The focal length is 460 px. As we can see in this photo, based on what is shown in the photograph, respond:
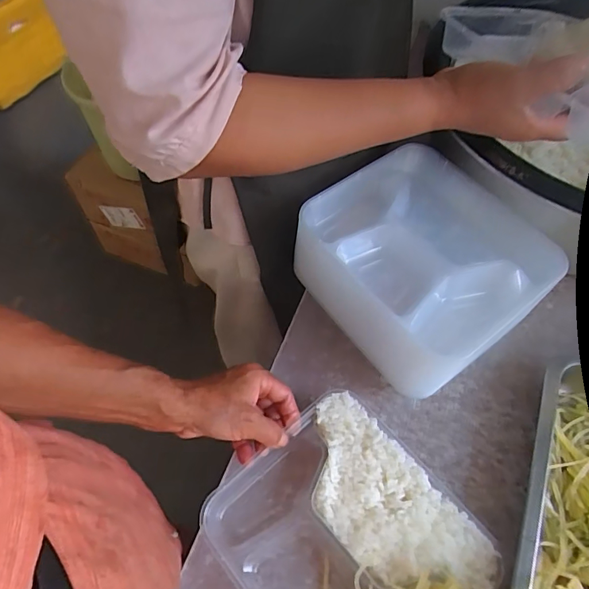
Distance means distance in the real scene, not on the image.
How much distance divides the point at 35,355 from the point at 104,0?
0.239m

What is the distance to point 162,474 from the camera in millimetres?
535

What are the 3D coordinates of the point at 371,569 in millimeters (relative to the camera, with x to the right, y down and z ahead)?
(62, 222, 369)

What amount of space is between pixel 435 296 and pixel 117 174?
99.7cm

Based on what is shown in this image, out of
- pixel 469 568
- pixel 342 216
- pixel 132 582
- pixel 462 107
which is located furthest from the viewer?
pixel 342 216

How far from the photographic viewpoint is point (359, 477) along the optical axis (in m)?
0.401

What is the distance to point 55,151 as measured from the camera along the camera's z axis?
5.077 feet

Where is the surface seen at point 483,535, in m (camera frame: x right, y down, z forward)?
(0.158, 0.202, 0.382)

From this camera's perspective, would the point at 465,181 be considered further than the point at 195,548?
Yes

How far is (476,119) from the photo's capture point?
34.6cm

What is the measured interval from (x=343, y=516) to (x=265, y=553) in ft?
0.252

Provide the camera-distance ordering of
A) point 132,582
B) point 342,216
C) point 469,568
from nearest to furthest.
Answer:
point 132,582, point 469,568, point 342,216

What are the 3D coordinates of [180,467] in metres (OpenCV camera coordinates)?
(-0.135, 0.204, 0.539)

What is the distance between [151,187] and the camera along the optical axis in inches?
23.05

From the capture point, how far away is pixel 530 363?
1.584ft

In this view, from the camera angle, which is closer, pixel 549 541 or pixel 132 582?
pixel 132 582

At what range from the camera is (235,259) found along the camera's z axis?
1.803 ft

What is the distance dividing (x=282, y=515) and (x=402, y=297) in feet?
0.742

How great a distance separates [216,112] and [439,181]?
0.873ft

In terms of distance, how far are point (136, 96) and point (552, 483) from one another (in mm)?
475

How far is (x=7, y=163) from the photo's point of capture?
1622 millimetres

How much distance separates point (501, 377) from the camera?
47.7 centimetres

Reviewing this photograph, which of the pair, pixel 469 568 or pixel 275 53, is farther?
pixel 275 53
